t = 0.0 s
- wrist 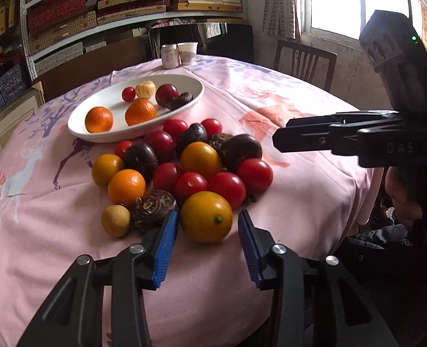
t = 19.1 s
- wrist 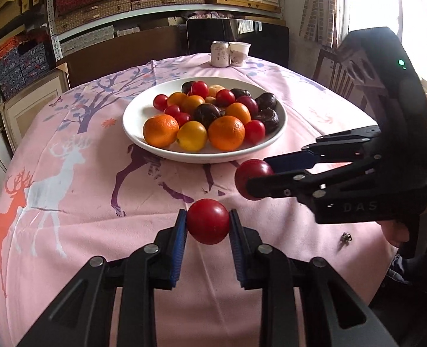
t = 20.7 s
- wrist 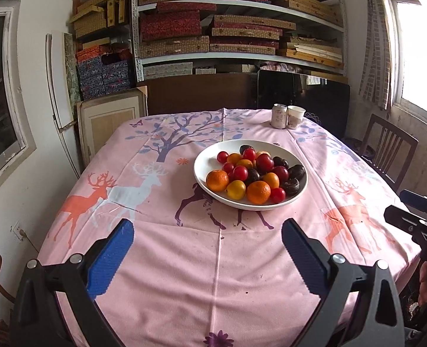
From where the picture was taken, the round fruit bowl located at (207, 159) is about 17.4 in away.
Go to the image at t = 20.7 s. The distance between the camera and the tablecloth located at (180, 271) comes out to 9.1 in.
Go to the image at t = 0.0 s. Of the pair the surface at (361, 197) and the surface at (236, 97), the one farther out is the surface at (236, 97).
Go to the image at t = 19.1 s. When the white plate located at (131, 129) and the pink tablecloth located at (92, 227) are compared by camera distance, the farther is the white plate.
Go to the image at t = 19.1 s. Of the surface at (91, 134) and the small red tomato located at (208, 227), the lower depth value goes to the small red tomato located at (208, 227).
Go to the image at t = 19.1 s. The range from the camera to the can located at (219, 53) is 19.7 in.
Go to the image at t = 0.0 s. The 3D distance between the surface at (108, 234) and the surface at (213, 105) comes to 10.4 in.
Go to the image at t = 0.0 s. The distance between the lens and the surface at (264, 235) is 3.6 in.
